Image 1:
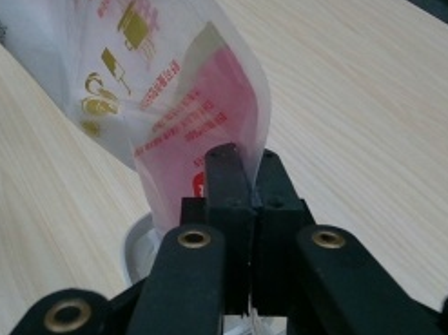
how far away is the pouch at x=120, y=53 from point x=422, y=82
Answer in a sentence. Point x=422, y=82 and the pouch at x=120, y=53 are 401 mm apart.
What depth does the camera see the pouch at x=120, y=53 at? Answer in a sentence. Seen from the camera, the pouch at x=120, y=53 lies at a depth of 123 mm.
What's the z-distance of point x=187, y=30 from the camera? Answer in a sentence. Measured from the camera, point x=187, y=30 is 97 mm away.
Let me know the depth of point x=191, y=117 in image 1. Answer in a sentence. The distance between the lens and point x=191, y=117 in image 1 is 121 mm.
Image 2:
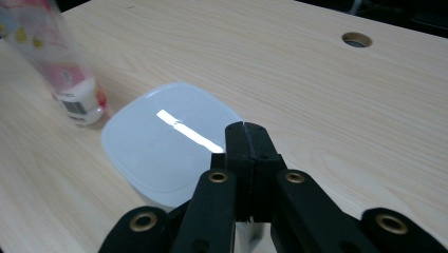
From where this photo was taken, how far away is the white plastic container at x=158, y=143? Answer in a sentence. The distance from the camera to the white plastic container at x=158, y=143 is 163 mm.
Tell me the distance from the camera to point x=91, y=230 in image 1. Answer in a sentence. The camera sees point x=91, y=230 in image 1 at a depth of 306 mm.
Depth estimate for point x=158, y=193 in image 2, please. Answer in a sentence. In camera coordinates, point x=158, y=193 in image 2 has a depth of 132 mm.
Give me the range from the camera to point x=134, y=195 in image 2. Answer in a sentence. The camera sees point x=134, y=195 in image 2 at a depth of 234 mm.
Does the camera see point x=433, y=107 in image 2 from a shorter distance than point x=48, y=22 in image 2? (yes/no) no
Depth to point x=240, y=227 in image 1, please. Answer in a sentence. As far as I can tell, point x=240, y=227 in image 1 is 80 mm from the camera.
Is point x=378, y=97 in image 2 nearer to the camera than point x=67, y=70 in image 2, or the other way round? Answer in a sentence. Of point x=378, y=97 in image 2 and point x=67, y=70 in image 2, the one nearer the lens is point x=67, y=70 in image 2.
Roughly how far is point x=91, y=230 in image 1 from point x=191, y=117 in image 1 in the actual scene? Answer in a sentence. Point x=91, y=230 in image 1 and point x=191, y=117 in image 1 are 217 mm apart.
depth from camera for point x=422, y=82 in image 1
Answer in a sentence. The distance from the camera to point x=422, y=82 in image 1 comes out to 433 mm.
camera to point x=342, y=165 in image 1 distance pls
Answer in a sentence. The photo places point x=342, y=165 in image 1 at a depth of 361 mm.
